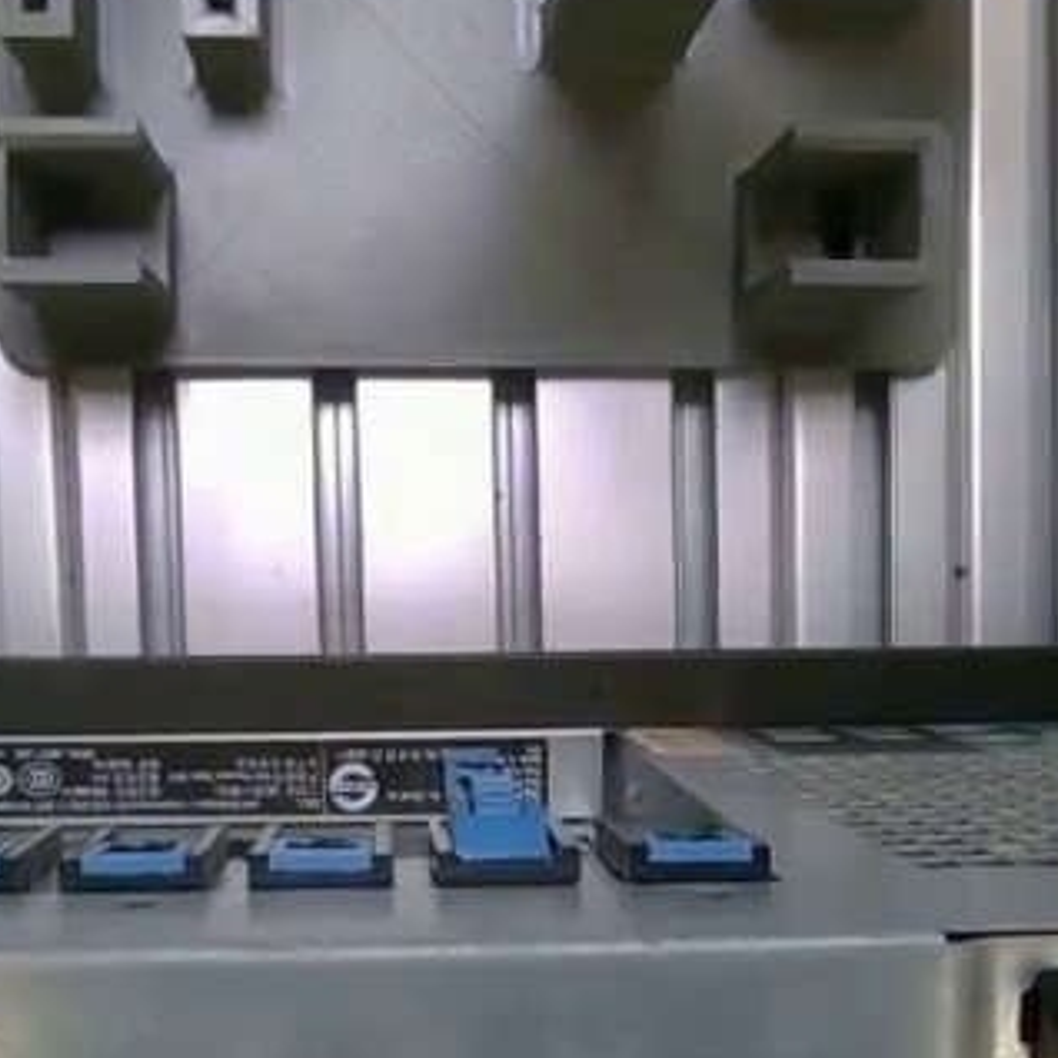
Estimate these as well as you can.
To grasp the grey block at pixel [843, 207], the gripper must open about 42mm.
